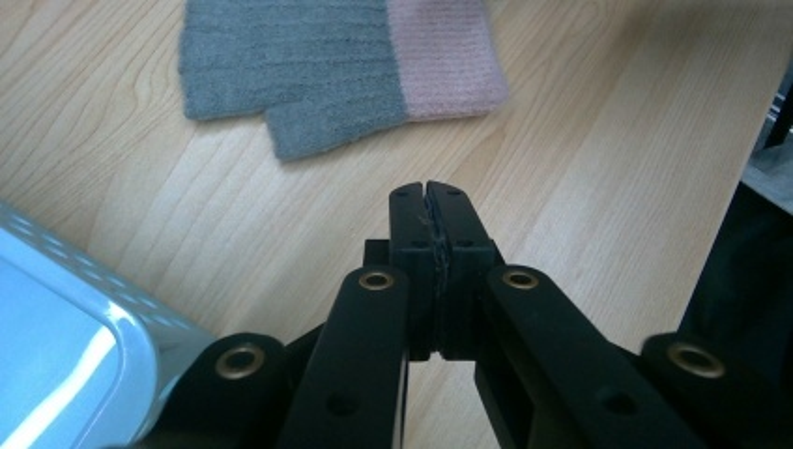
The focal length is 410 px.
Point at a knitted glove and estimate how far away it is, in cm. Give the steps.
Position in the image: (348, 68)
Edge pixels: (182, 79), (502, 79)
Size in pixels = 502 - 182 = 320 px
Actual size ≈ 15.5 cm
Distance = focal length · actual size / size in pixels = 410 · 15.5 / 320 = 19.9 cm
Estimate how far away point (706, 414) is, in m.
0.05
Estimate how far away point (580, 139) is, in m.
0.21
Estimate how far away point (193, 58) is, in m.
0.19
